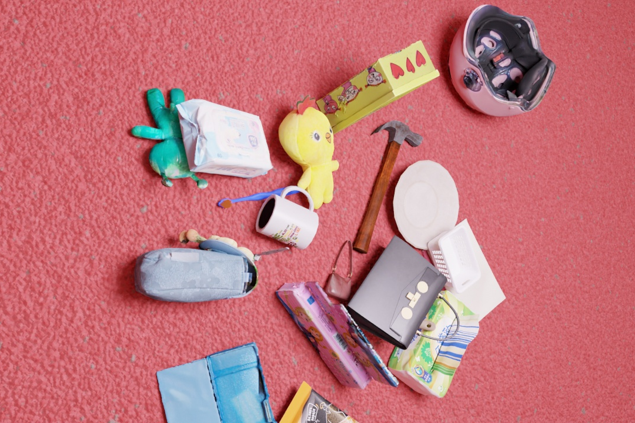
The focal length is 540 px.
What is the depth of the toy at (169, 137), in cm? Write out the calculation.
Endpoints: (147, 90), (172, 185)
Real size ~ 16.6 cm
Size in pixels = sqrt((172 - 147)**2 + (185 - 90)**2) = 98 px
Distance = focal length * real size / size in pixels = 540 * 16.6 / 98 = 91.5 cm
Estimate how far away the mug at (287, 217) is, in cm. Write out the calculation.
Endpoints: (261, 205), (317, 229)
Real size ~ 11.0 cm
Size in pixels = sqrt((317 - 261)**2 + (229 - 205)**2) = 61 px
Distance = focal length * real size / size in pixels = 540 * 11.0 / 61 = 97.4 cm
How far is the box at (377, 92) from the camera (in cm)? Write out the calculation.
Endpoints: (324, 114), (428, 56)
Real size ~ 22.6 cm
Size in pixels = sqrt((428 - 324)**2 + (114 - 56)**2) = 119 px
Distance = focal length * real size / size in pixels = 540 * 22.6 / 119 = 102.6 cm
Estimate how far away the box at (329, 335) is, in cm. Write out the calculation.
Endpoints: (285, 283), (363, 388)
Real size ~ 23.0 cm
Size in pixels = sqrt((363 - 285)**2 + (388 - 283)**2) = 131 px
Distance = focal length * real size / size in pixels = 540 * 23.0 / 131 = 94.8 cm
